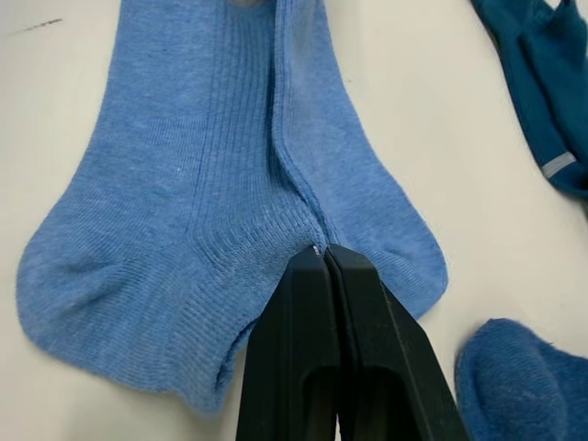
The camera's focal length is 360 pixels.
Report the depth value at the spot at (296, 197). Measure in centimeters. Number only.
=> 10.6
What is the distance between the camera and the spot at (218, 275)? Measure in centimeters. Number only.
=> 10.2
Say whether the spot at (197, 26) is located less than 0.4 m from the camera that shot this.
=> yes
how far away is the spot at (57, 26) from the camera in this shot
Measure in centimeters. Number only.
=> 13.7
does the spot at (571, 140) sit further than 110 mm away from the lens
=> yes
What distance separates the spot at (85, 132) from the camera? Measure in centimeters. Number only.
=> 12.7
